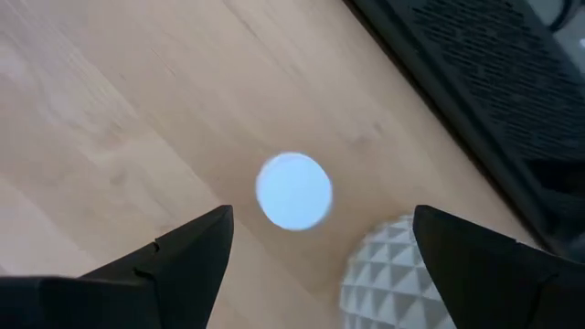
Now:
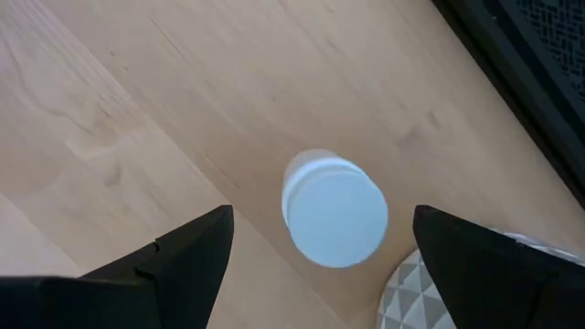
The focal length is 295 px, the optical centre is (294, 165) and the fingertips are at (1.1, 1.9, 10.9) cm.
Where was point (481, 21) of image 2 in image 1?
[408, 55]
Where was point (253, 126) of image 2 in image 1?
[235, 135]
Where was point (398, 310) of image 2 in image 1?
[367, 278]
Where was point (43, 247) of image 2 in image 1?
[56, 237]
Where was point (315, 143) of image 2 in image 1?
[285, 147]
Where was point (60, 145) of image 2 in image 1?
[72, 150]
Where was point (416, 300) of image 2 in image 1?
[383, 268]
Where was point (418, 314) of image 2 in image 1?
[384, 279]
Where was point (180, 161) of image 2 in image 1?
[177, 164]
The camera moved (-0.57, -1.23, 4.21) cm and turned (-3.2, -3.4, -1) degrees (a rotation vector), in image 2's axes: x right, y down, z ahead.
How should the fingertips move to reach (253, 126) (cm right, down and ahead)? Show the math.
Match in image 1: (235, 135)
Lens distortion: small
With the camera's turn undone = (235, 135) rotated by (3.2, 3.4, 1) degrees = (253, 118)
Disparity in y = 118 − 126 = -8 px, too small to triangulate
Estimated depth ≈ 16.6 cm
Right of the camera = (x − centre x) × depth ÷ focal length = (253 − 294) × 16.6 ÷ 295 = -2.3 cm
Down from the camera = (y − centre y) × depth ÷ focal length = (126 − 165) × 16.6 ÷ 295 = -2.2 cm
Offset = (right, down, depth) − fingertips = (-2.3, -2.2, 16.6) − (1.1, 1.9, 10.9) = (-3.4, -4.1, 5.7) cm
Between the fingers? no
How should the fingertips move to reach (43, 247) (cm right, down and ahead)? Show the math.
Match in image 1: (56, 237)
Lens distortion: small
With the camera's turn undone = (56, 237) rotated by (3.2, 3.4, 1) degrees = (85, 213)
Disparity in x = 85 − 43 = 42 px
Pixels from centre = 85 − 294 = -209 px
Depth = (focal length × move right − pixels from centre × move ahead) ÷ disparity = (295 × (-0.57) − (-209) × 4.21) ÷ 42 = (-168.15 − (-879.89)) ÷ 42 = 711.74 ÷ 42 = 16.9 cm
Right of the camera ≈ -14.5 cm
Down from the camera ≈ 4.8 cm
Offset = (right, down, depth) − fingertips = (-14.5, 4.8, 16.9) − (1.1, 1.9, 10.9) = (-15.6, 2.9, 6.0) cm
Between the fingers? no
